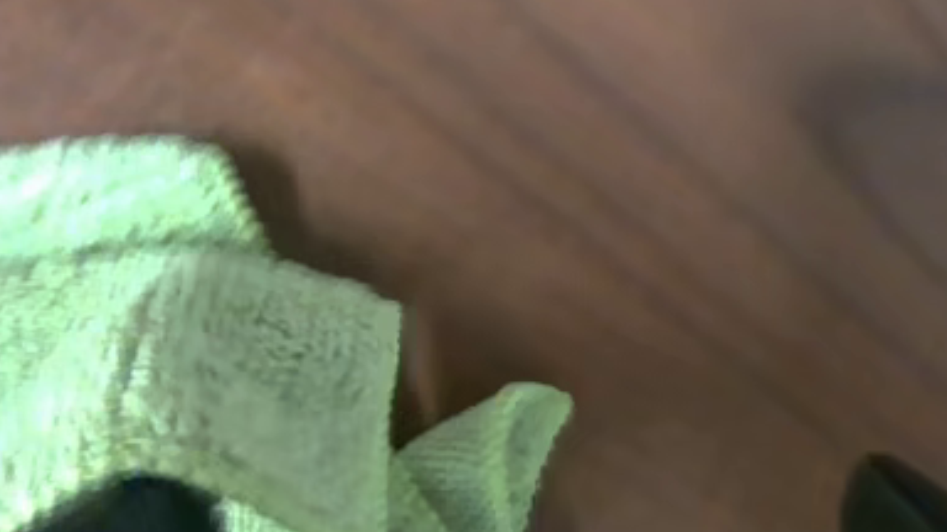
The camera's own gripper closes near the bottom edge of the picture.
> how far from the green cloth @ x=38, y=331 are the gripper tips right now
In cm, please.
My estimate: 8.9cm.
